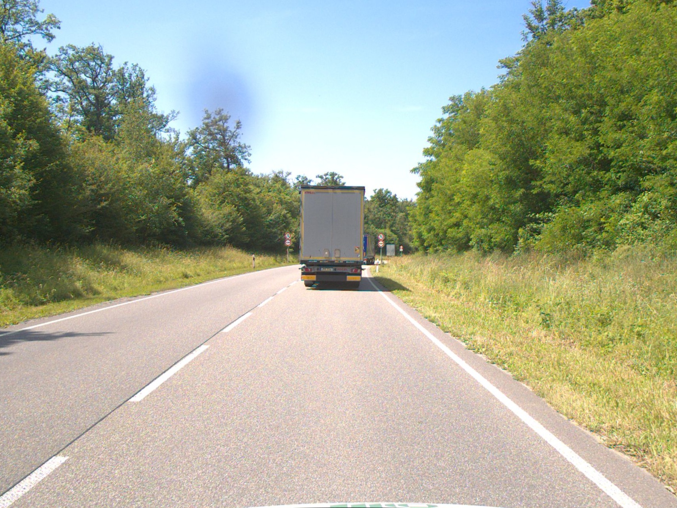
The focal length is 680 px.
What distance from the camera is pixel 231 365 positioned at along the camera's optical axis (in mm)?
9027

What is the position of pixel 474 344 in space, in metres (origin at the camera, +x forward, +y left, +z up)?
(11.12, -2.22, -1.41)

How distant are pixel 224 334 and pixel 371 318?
4.50 meters

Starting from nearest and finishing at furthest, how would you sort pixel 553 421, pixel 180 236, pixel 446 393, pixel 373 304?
pixel 553 421 → pixel 446 393 → pixel 373 304 → pixel 180 236

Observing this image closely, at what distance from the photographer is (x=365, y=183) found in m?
26.4

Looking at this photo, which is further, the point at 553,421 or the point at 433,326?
the point at 433,326

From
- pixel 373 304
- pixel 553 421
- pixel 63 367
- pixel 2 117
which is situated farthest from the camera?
pixel 2 117

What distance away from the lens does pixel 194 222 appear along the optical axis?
60.6 meters

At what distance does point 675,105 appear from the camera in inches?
691

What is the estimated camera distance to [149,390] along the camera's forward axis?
296 inches

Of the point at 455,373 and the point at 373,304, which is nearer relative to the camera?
the point at 455,373

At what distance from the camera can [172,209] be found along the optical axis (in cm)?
5043

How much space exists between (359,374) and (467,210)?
3250 cm

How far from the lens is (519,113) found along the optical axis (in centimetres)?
2861

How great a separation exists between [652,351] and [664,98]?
10.9 m

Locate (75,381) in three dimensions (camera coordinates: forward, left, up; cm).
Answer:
(811, 310, -144)

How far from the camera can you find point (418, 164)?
59411 mm

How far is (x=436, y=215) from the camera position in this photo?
46716 millimetres

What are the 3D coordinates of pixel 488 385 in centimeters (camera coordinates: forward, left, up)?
(788, -173, -145)

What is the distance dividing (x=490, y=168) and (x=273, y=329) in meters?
19.4

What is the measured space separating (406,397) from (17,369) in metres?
5.00

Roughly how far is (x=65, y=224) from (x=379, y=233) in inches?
1863

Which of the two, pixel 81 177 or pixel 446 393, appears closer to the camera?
pixel 446 393
